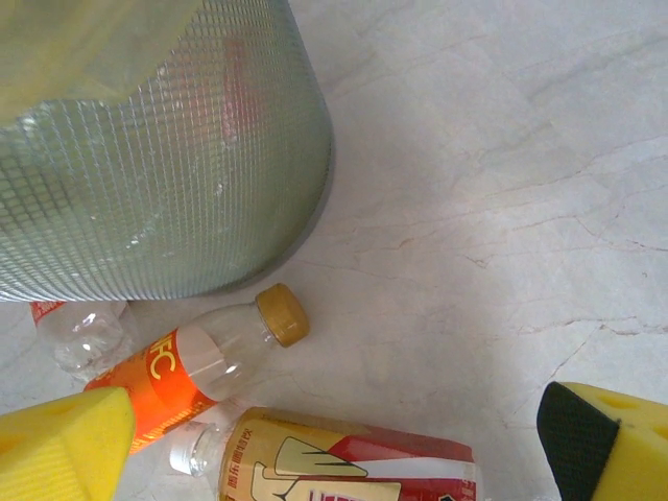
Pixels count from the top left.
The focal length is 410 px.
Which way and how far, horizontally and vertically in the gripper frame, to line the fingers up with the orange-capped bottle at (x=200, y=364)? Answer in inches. Move 3.2 inches left and 4.0 inches down.
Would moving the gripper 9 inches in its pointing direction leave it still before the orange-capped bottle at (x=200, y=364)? No.
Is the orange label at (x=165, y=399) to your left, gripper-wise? Yes.
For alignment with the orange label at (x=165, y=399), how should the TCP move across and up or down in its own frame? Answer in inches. Move the gripper 4.0 inches left and 4.7 inches down.
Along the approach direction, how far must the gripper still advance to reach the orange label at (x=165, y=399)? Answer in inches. Roughly 4.6 inches ahead of the tips.
